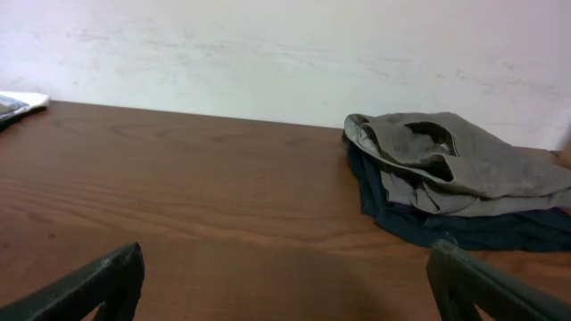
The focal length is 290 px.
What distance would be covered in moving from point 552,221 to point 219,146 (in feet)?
1.561

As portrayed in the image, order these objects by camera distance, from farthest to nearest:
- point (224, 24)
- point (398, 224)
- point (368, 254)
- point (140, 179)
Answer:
point (224, 24)
point (140, 179)
point (398, 224)
point (368, 254)

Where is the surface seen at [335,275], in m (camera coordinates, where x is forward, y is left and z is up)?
(0.297, -0.055, -0.120)

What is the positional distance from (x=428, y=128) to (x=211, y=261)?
38.5 cm

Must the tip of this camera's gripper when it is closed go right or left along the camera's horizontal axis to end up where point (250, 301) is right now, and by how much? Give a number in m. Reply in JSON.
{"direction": "left", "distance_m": 0.030}

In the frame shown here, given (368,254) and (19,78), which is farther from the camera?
(19,78)

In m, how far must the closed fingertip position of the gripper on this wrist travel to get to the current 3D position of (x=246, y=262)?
0.223

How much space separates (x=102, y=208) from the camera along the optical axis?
35.4 centimetres

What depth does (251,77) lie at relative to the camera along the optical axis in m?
0.580

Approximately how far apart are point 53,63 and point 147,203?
45.3 cm

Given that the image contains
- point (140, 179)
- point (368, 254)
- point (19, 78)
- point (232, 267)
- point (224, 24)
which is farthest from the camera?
point (19, 78)

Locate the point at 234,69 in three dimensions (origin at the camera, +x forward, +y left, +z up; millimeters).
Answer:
(575, 96, 177)

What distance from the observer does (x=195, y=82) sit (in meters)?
0.592

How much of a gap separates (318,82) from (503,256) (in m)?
0.405

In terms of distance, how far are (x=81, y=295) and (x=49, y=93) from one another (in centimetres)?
74.5

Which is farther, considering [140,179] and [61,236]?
[140,179]

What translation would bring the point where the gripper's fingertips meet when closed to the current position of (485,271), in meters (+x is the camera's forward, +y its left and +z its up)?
(-0.024, -0.050, 0.007)

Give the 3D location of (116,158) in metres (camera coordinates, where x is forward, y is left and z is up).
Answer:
(0.452, 0.261, 0.001)

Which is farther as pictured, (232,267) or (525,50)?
(525,50)

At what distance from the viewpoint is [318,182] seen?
0.442 metres

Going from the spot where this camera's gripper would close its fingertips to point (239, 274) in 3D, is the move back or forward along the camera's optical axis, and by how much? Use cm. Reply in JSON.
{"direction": "forward", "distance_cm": 19.4}

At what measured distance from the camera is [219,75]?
0.582 meters

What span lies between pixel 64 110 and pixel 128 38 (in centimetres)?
20.4

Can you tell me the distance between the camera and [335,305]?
269 millimetres

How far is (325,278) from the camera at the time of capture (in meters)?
0.294

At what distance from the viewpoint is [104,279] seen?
2.97 inches

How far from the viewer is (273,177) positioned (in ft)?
1.447
